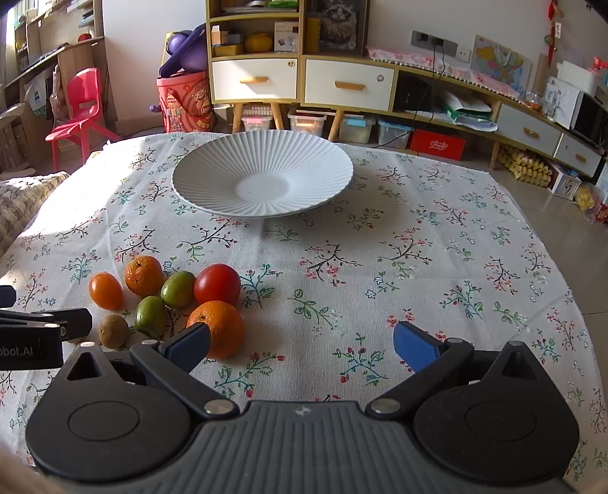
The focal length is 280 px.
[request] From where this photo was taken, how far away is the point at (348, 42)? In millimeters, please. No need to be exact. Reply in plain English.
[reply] It's 1005 millimeters away.
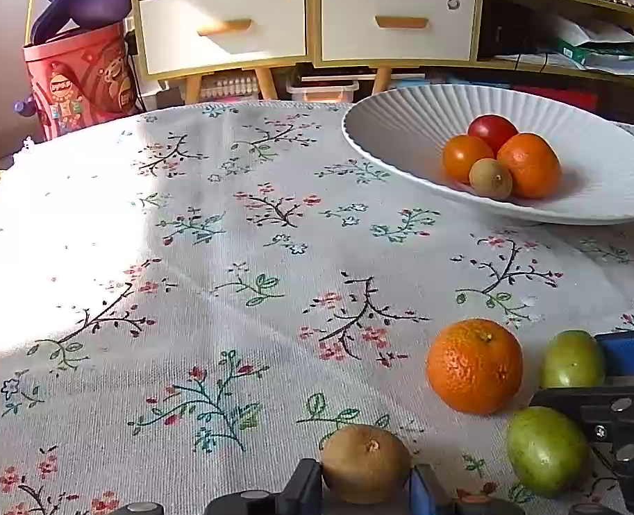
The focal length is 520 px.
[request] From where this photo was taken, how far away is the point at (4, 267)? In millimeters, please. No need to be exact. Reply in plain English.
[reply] It's 259 millimeters away.
